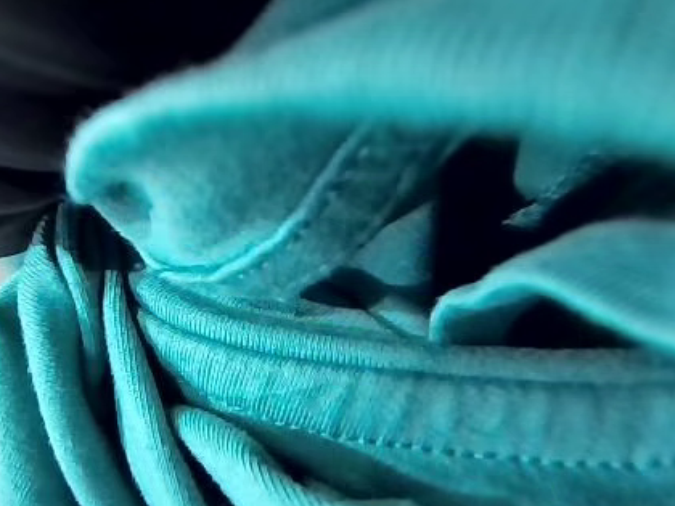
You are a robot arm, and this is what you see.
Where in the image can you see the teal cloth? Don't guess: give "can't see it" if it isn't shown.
(365, 440)

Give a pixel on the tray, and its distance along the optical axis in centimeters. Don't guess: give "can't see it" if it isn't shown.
can't see it

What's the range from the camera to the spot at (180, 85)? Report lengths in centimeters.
It's 4.6 cm away.

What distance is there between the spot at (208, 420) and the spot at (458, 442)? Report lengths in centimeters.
It's about 3.1 cm.

